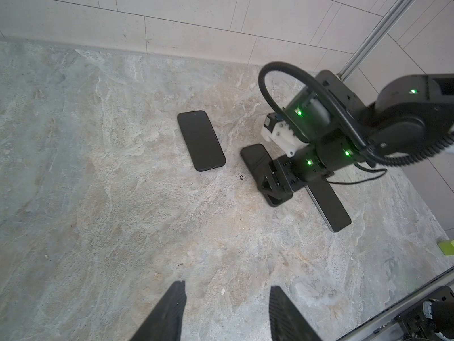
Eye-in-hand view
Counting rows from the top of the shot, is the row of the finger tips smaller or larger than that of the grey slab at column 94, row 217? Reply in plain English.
The row number is larger for the finger tips.
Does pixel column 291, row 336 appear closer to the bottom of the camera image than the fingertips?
Yes.
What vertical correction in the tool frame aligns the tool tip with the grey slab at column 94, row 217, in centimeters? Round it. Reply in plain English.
The up/down move of the end effector in its own frame that lines it up with the grey slab at column 94, row 217 is 10cm down.
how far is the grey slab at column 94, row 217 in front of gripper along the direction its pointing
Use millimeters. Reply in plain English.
Moving straight along its axis, the tool tip reaches the level of the grey slab at column 94, row 217 after 200mm.
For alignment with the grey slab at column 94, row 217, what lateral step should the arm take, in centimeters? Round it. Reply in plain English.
The TCP must translate sideways to align with the grey slab at column 94, row 217, by 21cm to the left.
